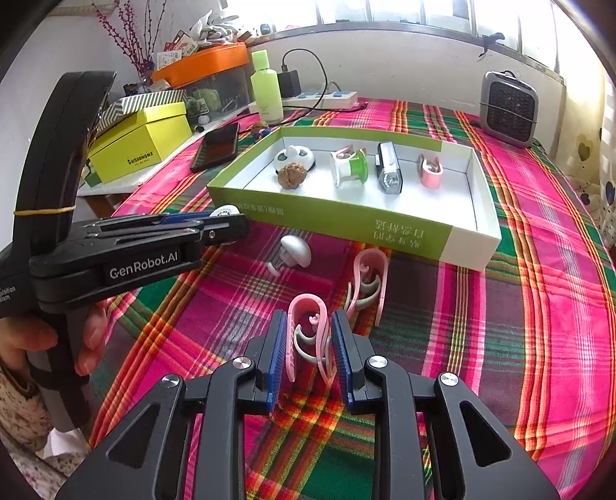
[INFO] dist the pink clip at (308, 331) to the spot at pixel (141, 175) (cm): 48
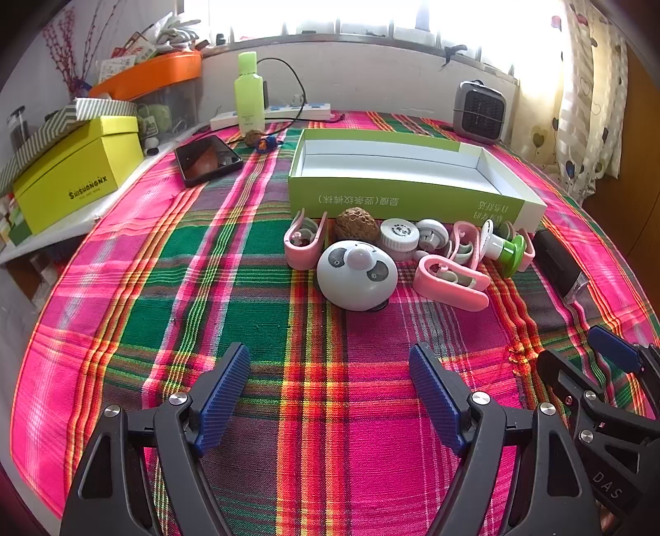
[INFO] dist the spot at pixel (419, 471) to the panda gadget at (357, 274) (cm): 10
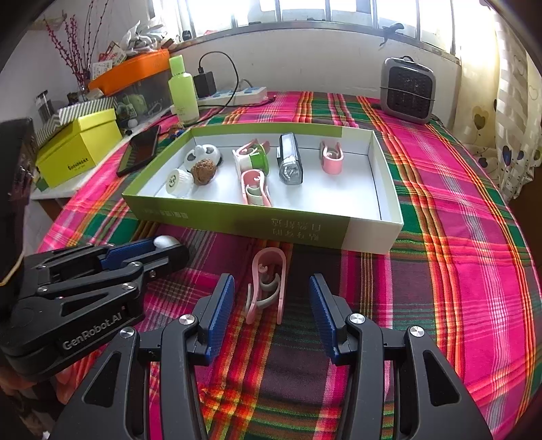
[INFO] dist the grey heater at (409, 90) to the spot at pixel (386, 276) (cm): 38
